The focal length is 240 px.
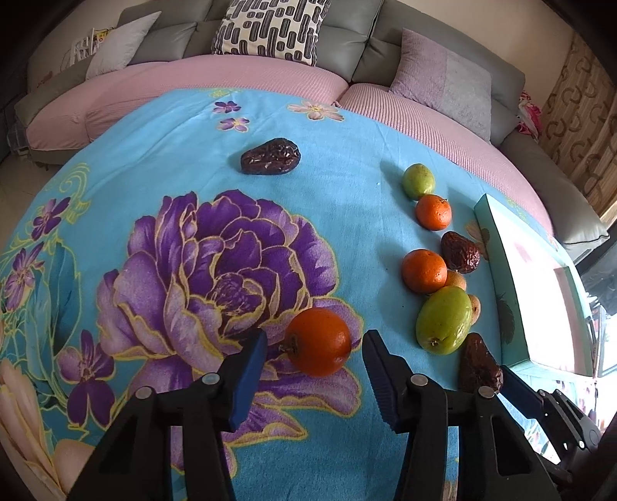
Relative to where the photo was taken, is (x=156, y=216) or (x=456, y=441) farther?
(x=156, y=216)

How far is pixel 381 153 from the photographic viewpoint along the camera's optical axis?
0.270m

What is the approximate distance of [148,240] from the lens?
13.3 cm

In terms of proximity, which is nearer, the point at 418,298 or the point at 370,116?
the point at 418,298

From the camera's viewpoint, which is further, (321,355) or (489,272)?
(489,272)

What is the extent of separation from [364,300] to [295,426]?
0.293ft

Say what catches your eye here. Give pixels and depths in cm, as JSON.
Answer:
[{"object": "lone orange", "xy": [319, 341], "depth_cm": 10.6}, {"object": "blue flowered cloth", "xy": [347, 185], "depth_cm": 21.6}]

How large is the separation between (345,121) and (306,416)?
1.185ft

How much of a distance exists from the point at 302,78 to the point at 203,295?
22.91 inches

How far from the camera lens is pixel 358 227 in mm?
186

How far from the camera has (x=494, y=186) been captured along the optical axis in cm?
38.6

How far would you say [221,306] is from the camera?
0.128m

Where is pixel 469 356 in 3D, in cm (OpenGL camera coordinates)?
(11.3, -6.1, -13.6)

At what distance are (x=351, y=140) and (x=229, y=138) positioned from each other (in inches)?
6.03

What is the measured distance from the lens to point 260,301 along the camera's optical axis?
0.137 metres

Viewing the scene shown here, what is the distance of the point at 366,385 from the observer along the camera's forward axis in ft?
0.407

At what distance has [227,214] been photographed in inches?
6.27

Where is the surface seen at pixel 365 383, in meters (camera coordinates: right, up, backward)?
(0.031, -0.065, -0.125)
